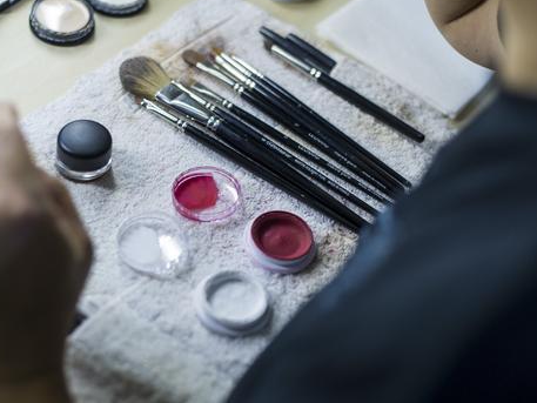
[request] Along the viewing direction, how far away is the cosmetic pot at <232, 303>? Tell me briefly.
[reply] Somewhere near 843 mm.
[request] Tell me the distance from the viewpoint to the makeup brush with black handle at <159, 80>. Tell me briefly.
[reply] Looks like 931 mm.
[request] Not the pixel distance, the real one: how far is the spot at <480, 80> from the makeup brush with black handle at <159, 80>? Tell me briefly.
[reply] approx 226 mm
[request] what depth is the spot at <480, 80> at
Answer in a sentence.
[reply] The spot at <480, 80> sits about 999 mm away.
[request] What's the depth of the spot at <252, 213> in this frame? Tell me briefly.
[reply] Roughly 890 mm from the viewpoint.
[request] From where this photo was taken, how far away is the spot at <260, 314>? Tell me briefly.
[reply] About 838 mm.
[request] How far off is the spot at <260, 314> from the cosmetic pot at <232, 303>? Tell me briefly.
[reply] Looks like 18 mm.
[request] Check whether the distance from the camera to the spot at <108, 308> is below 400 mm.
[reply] no
